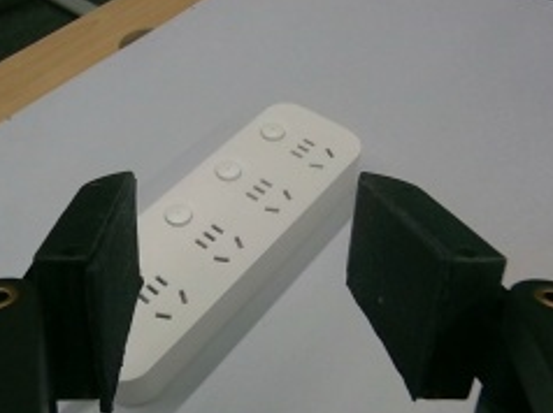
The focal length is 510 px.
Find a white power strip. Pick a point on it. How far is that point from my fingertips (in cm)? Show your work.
Where the fingertips would meet: pixel (231, 212), depth ≈ 10.8 cm
White power strip: pixel (224, 228), depth ≈ 27.2 cm
Ahead = object depth − fingertip depth = 27.2 − 10.8 = 16.4 cm
Right of the fingertips ≈ 0.3 cm
Down from the fingertips ≈ 0.1 cm
Distance = √(ahead² + right² + down²) = √(16.4² + 0.3² + 0.1²) = 16.4 cm
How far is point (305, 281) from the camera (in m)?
0.284
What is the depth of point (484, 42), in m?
0.408
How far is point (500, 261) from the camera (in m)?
0.076
